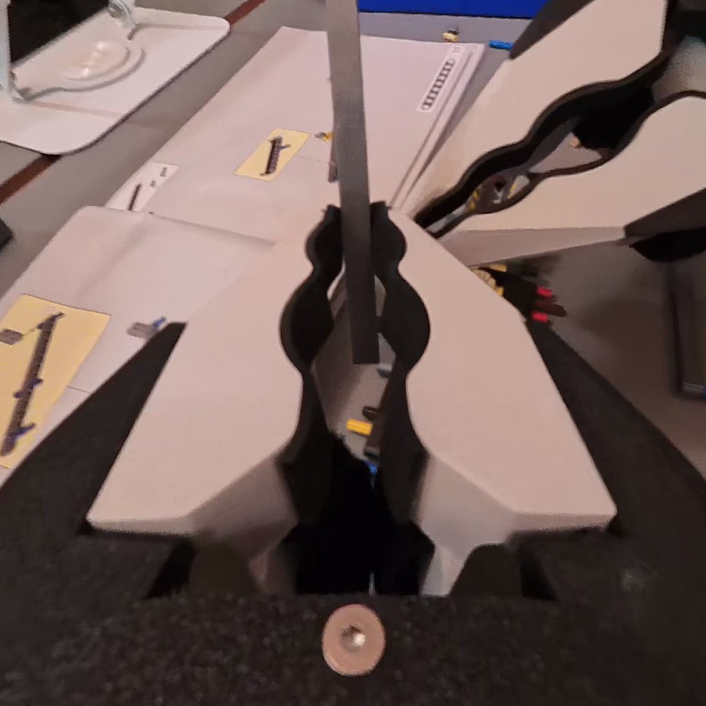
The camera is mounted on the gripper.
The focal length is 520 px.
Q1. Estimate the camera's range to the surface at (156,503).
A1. Roughly 7.0 cm

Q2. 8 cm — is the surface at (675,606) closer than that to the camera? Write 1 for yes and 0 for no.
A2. 1

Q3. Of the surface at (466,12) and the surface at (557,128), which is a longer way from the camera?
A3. The surface at (466,12)

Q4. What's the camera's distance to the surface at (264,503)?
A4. Roughly 7.1 cm

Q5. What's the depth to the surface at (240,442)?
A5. Roughly 7.7 cm

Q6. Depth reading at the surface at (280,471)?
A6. Roughly 7.3 cm

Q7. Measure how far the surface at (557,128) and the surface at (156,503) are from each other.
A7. Roughly 15.0 cm

